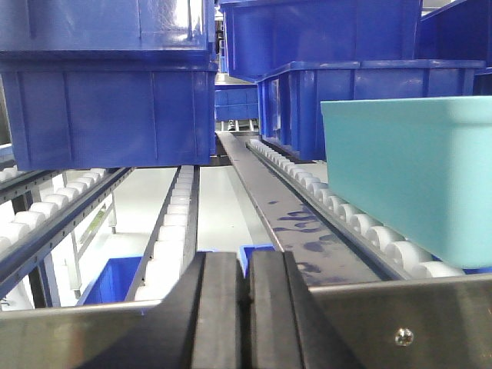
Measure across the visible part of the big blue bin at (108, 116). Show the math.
Physical span ~ 17.0 cm
Opposite edges: (108, 61), (109, 167)
Span in the image = sqrt((109 - 108)**2 + (167 - 61)**2) = 106 px
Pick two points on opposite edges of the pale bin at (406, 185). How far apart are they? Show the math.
Physical span ~ 10.6 cm
Opposite edges: (406, 99), (406, 237)
Span in the image = 237 - 99 = 138 px
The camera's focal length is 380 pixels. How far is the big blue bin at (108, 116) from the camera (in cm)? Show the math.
Distance = focal length * physical span / span in the image = 380 * 17.0 / 106 = 60.9 cm
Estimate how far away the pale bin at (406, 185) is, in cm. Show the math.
Distance = focal length * physical span / span in the image = 380 * 10.6 / 138 = 29.2 cm
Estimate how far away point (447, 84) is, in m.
0.657
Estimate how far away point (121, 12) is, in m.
0.526
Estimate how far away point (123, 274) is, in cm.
112.8
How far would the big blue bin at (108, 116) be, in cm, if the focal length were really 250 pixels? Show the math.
Distance = focal length * physical span / span in the image = 250 * 17.0 / 106 = 40.1 cm
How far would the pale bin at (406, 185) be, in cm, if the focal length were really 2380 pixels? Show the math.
Distance = focal length * physical span / span in the image = 2380 * 10.6 / 138 = 182.8 cm
